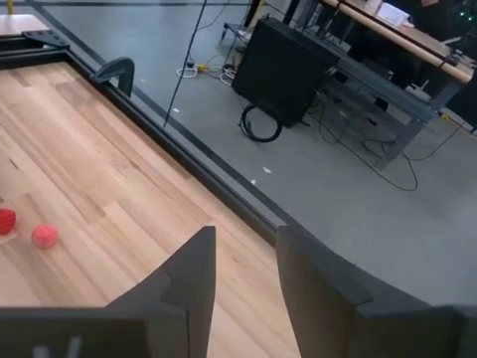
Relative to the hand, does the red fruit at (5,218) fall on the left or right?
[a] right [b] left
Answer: b
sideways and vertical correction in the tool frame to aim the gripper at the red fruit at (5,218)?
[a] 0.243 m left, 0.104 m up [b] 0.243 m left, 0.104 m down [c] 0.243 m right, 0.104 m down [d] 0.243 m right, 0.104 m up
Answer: b
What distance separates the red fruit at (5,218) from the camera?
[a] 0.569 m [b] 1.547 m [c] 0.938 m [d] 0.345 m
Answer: d
